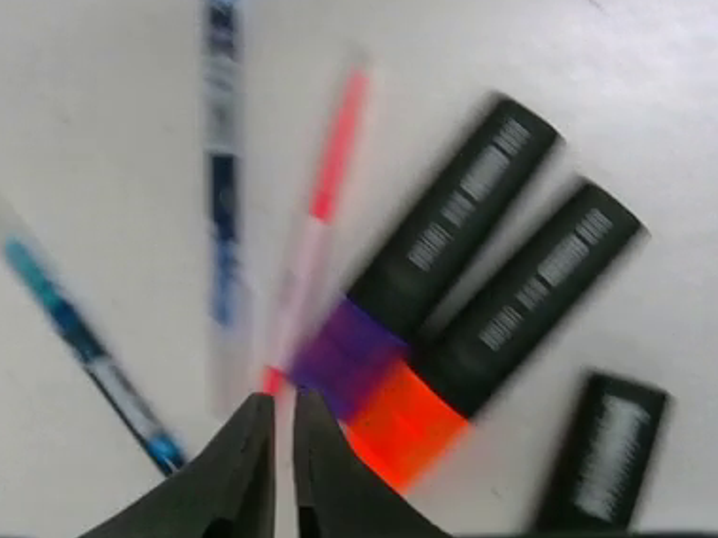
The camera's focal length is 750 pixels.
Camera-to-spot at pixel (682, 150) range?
~21.6cm
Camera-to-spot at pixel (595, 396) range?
~21.2cm
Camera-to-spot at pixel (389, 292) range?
~21.8cm
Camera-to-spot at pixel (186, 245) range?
~24.7cm
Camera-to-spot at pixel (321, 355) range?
~22.4cm
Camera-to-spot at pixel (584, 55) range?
~22.1cm
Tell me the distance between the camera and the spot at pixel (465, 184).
~21.5cm
